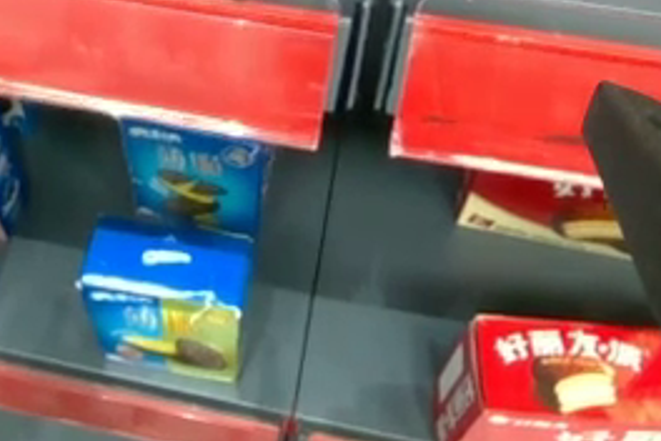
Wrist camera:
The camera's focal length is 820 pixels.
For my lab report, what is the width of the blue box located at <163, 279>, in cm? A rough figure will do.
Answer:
About 10 centimetres.
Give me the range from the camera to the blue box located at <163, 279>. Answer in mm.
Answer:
About 482 millimetres.
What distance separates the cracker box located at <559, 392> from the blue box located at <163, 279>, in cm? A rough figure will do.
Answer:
About 23 centimetres.
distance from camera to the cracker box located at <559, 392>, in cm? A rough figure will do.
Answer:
About 45 centimetres.
